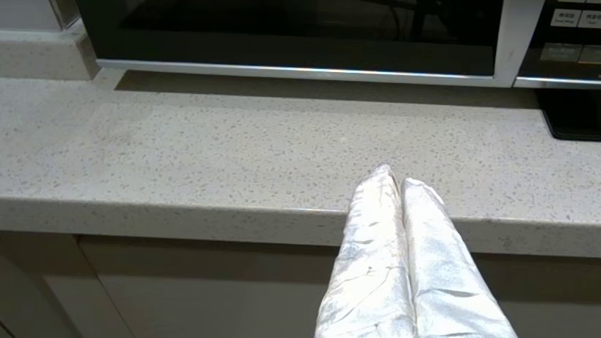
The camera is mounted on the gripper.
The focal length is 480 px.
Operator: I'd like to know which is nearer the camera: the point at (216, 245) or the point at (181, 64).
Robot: the point at (216, 245)
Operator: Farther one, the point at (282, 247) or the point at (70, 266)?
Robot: the point at (70, 266)
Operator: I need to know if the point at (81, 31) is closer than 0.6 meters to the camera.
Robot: yes
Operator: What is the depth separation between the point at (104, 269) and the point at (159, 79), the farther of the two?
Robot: 0.08 meters
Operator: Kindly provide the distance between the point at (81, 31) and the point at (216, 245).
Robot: 0.27 meters
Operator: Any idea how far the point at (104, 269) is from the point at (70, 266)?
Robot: 0.03 meters
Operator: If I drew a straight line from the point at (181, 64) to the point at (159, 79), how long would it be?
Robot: 0.05 meters
